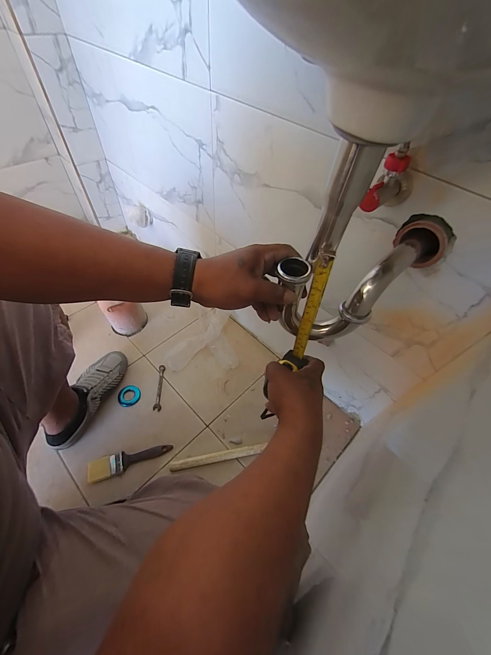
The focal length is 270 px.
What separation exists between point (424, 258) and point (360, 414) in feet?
1.522

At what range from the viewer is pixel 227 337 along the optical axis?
874 millimetres

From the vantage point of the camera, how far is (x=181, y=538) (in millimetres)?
206

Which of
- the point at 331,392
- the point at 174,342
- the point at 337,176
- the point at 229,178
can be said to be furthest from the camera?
the point at 174,342

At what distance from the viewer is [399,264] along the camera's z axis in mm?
342

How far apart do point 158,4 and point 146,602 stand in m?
0.804

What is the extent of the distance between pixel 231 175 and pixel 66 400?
2.081ft

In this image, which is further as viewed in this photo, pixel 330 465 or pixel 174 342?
pixel 174 342

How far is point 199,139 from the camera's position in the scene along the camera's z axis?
0.577 metres

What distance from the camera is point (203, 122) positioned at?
0.536 m

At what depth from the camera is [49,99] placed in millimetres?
801

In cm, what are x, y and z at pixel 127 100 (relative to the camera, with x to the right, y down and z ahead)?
(-29.9, -57.7, 68.4)

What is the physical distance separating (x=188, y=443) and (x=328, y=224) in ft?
2.043

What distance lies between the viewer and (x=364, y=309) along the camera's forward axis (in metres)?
0.347

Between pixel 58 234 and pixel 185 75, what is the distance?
478mm

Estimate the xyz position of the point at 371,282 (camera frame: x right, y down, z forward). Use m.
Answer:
(0.158, -0.056, 0.339)

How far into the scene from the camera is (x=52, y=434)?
0.611 meters

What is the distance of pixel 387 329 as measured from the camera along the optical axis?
1.638ft

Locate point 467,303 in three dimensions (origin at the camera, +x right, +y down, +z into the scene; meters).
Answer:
(0.314, -0.034, 0.381)

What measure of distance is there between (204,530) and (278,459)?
0.276 ft

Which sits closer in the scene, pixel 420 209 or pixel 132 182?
pixel 420 209

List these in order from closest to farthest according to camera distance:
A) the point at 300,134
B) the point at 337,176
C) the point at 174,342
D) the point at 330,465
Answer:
the point at 337,176 < the point at 300,134 < the point at 330,465 < the point at 174,342

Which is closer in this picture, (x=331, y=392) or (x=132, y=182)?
(x=331, y=392)
